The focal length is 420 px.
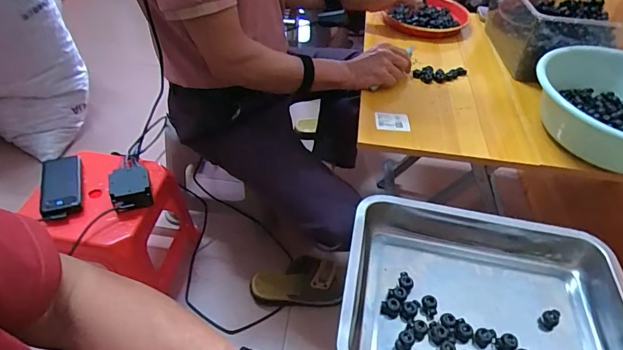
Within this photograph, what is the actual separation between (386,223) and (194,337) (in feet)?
0.941

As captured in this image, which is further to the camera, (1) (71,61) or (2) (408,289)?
(1) (71,61)

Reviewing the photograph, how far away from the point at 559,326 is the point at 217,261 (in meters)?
0.823

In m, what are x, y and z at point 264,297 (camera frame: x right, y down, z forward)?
(-0.113, 0.297, 1.019)

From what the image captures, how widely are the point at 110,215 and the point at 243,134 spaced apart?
0.310m

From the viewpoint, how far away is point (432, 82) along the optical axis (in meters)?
0.862

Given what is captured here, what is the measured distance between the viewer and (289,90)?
789mm

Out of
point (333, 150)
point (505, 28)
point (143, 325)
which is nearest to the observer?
point (143, 325)

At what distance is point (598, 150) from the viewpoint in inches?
28.76

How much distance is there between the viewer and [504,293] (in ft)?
1.705

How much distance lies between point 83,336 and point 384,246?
349 millimetres

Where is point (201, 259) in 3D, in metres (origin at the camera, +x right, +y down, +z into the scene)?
(-0.292, 0.225, 1.118)

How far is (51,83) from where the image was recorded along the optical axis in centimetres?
127.9

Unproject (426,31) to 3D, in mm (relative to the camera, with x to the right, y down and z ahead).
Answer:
(274, -343, 1004)

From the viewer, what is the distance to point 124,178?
83.9 cm

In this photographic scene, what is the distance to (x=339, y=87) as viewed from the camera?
810mm

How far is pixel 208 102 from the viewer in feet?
2.921

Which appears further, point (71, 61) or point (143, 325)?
point (71, 61)

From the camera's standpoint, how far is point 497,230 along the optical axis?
551 mm

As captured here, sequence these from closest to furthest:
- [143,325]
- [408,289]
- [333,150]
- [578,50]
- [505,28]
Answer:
[143,325] < [408,289] < [578,50] < [505,28] < [333,150]

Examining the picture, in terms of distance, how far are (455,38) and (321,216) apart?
1.879ft

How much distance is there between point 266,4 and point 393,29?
1.177 feet

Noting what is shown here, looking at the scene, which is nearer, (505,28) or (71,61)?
(505,28)
